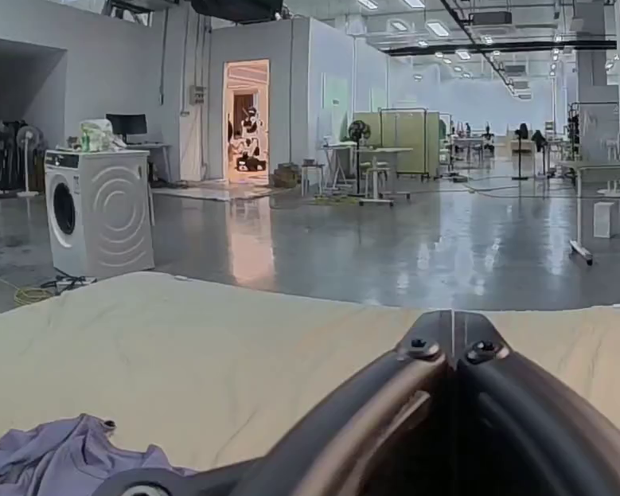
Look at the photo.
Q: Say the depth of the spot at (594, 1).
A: 5.52 m
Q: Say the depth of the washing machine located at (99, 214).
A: 2.87 m
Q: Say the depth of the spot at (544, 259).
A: 3.11 m
